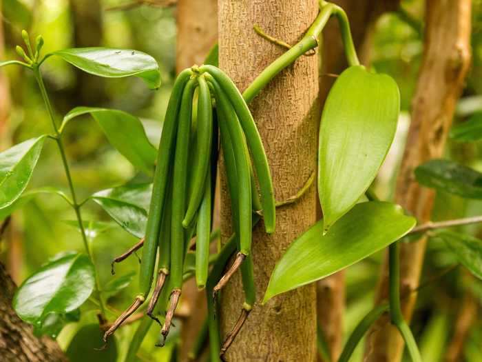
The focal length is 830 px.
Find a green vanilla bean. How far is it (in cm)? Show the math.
Location: (160, 183)
Edges: (141, 294), (182, 71)
Size in pixels = √((182 − 141)² + (294 − 71)²) = 227 px
True size ≈ 16.9 cm
Depth = focal length × true size / size in pixels = 830 × 16.9 / 227 = 61.8 cm
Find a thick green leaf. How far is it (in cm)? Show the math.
Location: (354, 138)
Edges: (328, 229), (372, 74)
Size in pixels = √((372 − 328)² + (229 − 74)²) = 161 px
True size ≈ 12.4 cm
Depth = focal length × true size / size in pixels = 830 × 12.4 / 161 = 63.9 cm
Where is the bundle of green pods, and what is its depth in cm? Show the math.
Location: (197, 187)
Edges: (164, 336), (224, 73)
Size in pixels = √((224 − 164)² + (336 − 73)²) = 270 px
True size ≈ 19.8 cm
Depth = focal length × true size / size in pixels = 830 × 19.8 / 270 = 60.9 cm
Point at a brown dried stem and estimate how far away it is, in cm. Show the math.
Location: (157, 294)
Edges: (151, 317), (163, 269)
Size in pixels = √((163 − 151)² + (317 − 269)²) = 49 px
True size ≈ 3.6 cm
Depth = focal length × true size / size in pixels = 830 × 3.6 / 49 = 61.0 cm
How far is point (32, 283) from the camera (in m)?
0.718
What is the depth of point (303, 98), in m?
0.663
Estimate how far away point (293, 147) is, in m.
0.662
